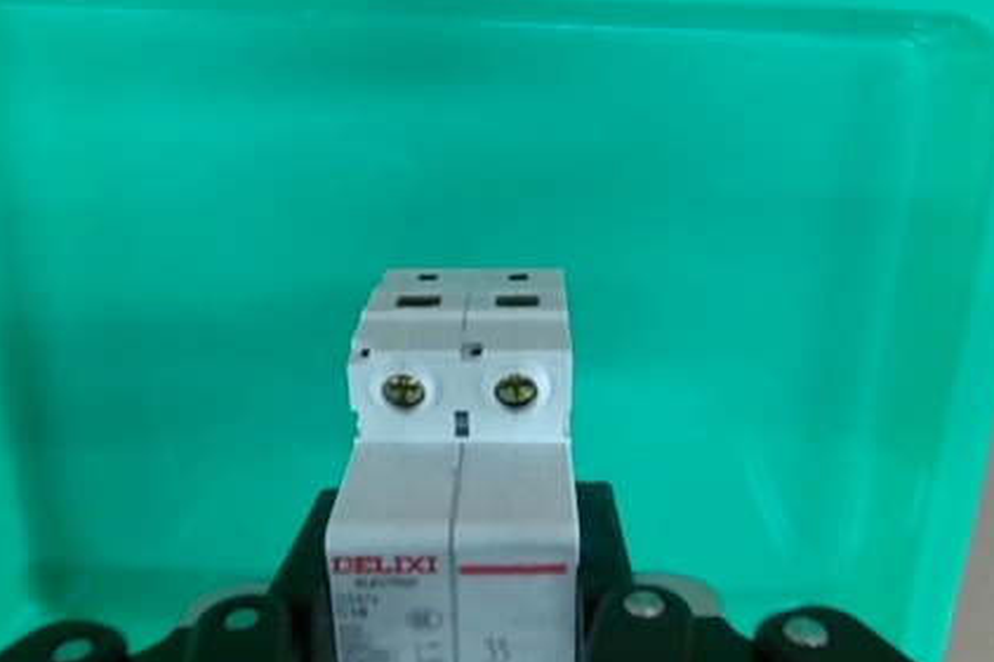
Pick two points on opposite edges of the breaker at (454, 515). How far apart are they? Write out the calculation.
True span ~ 3.5 cm
Opposite edges: (333, 515), (575, 515)
Span in the image = 575 - 333 = 242 px
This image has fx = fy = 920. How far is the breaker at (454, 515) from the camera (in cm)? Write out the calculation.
Depth = focal length * true span / span in the image = 920 * 3.5 / 242 = 13.3 cm
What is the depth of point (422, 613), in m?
0.13
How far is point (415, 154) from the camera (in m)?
0.27
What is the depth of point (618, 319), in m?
0.28
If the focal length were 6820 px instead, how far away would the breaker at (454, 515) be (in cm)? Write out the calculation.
Depth = focal length * true span / span in the image = 6820 * 3.5 / 242 = 98.6 cm
